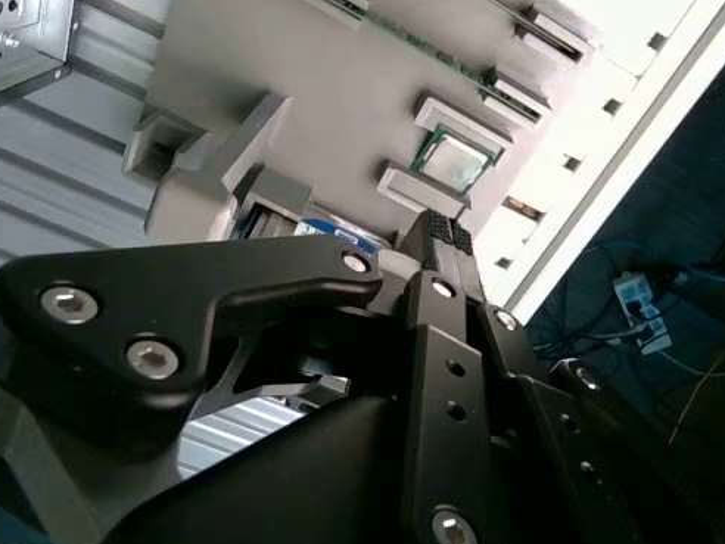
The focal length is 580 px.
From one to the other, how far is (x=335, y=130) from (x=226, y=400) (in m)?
0.273

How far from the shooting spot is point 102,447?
7.2 cm

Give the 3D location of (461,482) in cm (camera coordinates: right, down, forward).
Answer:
(1.3, 2.7, 7.2)

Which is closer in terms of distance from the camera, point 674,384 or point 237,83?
point 237,83

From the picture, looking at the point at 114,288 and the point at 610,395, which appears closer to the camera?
the point at 114,288

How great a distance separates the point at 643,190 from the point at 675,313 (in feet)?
1.077

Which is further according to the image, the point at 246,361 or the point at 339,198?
the point at 339,198

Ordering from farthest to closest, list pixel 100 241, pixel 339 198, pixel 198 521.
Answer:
pixel 100 241 > pixel 339 198 > pixel 198 521

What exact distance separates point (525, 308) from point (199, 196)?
258 millimetres

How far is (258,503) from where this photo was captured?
2.57 inches

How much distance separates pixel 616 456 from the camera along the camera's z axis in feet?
0.335

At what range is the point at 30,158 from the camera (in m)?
0.391

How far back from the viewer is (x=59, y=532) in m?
0.070

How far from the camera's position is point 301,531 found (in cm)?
6.4

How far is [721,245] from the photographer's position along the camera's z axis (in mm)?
1244

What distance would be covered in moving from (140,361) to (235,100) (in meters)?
0.303

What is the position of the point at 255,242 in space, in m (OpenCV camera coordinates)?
(-0.019, -0.005, 0.107)

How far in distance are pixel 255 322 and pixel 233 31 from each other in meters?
0.278

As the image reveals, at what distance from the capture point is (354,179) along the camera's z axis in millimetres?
366

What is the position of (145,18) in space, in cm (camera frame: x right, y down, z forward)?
(-12.1, -14.2, 33.8)

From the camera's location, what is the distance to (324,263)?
4.33 inches

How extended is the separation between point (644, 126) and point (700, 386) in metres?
1.370

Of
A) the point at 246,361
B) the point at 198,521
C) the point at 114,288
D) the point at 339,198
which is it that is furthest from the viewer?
the point at 339,198
